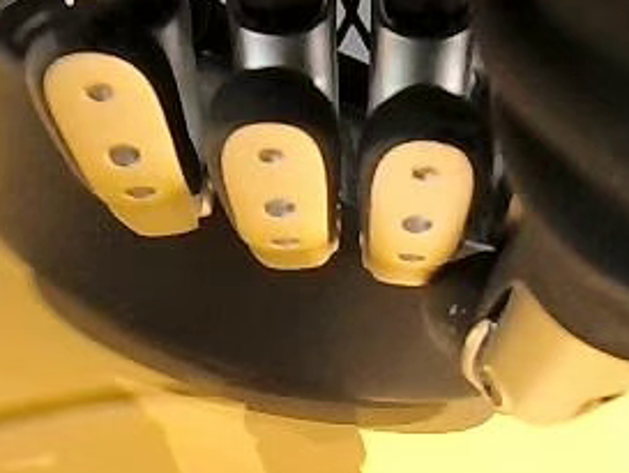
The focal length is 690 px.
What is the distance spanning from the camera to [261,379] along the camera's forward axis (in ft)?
0.431

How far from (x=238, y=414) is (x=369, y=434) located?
0.98 inches

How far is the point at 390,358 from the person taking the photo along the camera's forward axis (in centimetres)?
13.5

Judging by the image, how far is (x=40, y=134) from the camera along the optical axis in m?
0.131

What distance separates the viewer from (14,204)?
0.440 feet

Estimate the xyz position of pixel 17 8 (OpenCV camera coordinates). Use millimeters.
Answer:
(-74, -57, 185)

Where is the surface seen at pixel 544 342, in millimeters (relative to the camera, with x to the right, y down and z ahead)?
(28, 13, 83)

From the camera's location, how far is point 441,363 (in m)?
0.135

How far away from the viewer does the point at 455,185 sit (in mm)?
98

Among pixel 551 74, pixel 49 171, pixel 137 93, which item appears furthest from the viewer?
pixel 49 171

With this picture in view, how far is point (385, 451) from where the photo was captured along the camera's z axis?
0.120 meters

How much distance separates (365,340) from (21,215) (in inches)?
2.72

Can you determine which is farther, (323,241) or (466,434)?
(466,434)

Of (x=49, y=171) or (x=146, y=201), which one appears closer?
(x=146, y=201)

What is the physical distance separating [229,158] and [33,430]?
47 mm

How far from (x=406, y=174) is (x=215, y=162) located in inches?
1.04

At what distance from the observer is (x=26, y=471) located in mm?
89

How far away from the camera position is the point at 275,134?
0.093 metres

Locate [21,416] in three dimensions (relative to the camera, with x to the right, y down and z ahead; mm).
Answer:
(-41, 26, 98)

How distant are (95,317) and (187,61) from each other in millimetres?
56

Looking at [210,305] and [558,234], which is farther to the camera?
[210,305]

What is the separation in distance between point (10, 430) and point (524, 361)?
7.0cm

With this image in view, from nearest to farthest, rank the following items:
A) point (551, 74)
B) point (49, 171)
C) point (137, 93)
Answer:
1. point (551, 74)
2. point (137, 93)
3. point (49, 171)
